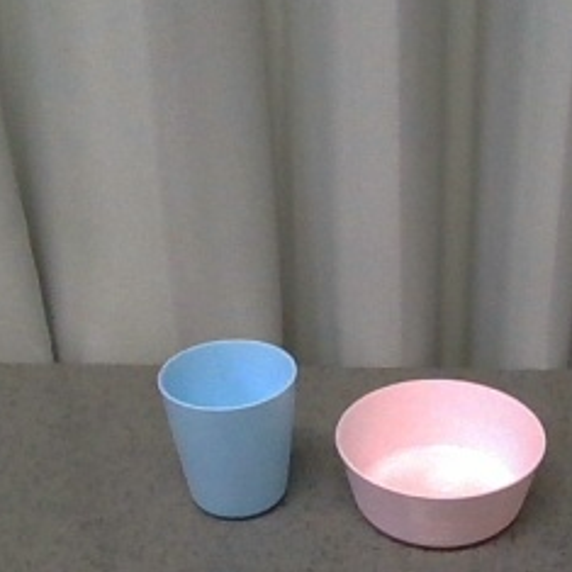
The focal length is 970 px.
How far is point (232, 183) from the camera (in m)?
0.650
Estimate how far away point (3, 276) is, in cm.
69.2
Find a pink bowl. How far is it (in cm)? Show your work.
Pixel: (441, 453)
Edges: (344, 463), (539, 463)
Size in pixels = 539 - 344 = 195 px
Real size ~ 11.3 cm
Distance from the camera = focal length * real size / size in pixels = 970 * 11.3 / 195 = 56.2 cm
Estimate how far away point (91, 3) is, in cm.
59.2
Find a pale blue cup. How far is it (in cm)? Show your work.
Pixel: (230, 475)
Edges: (227, 341), (227, 517)
Size in pixels = 517 - 341 = 176 px
Real size ~ 10.5 cm
Distance from the camera = focal length * real size / size in pixels = 970 * 10.5 / 176 = 57.9 cm
